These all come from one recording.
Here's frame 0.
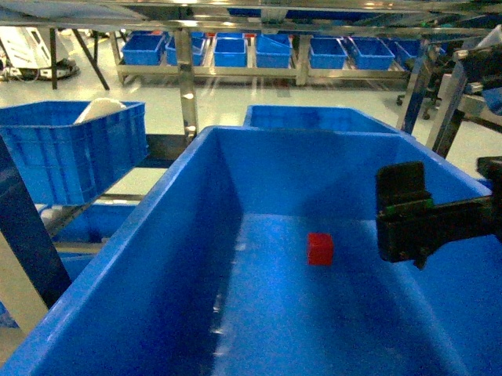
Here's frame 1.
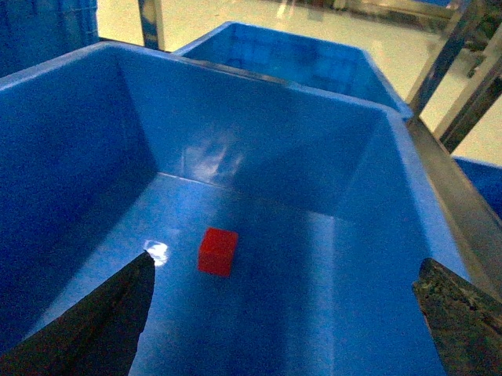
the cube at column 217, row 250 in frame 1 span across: 0.035 m
